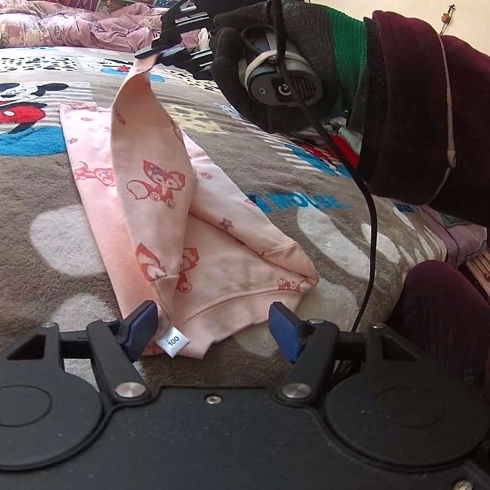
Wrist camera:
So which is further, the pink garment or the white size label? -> the pink garment
